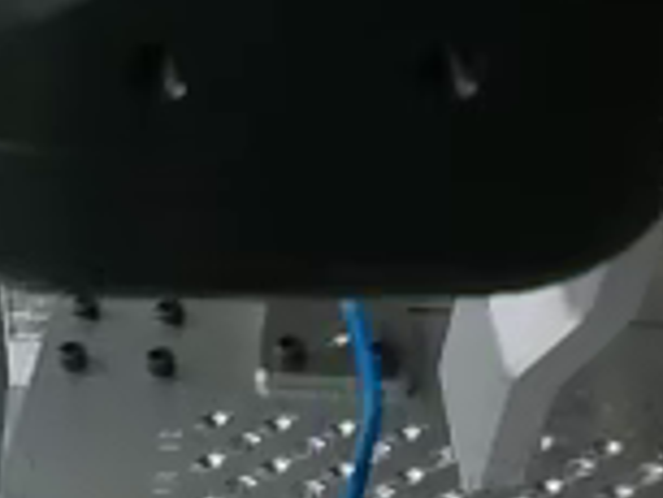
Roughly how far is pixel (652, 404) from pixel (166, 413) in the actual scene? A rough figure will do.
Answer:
15 centimeters
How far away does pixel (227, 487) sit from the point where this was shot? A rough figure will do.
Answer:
39 centimeters
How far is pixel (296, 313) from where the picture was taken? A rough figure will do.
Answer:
45 centimeters
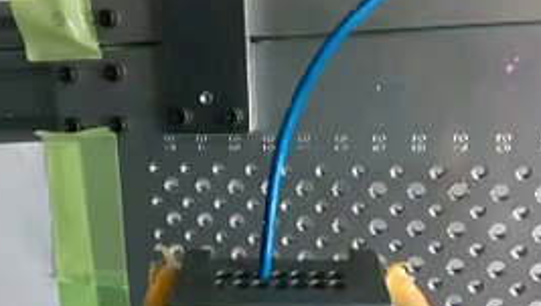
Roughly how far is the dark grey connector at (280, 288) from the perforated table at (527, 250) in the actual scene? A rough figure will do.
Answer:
23 centimeters
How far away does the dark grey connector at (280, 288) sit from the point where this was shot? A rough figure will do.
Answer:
12 centimeters
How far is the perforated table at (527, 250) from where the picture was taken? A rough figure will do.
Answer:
30 centimeters
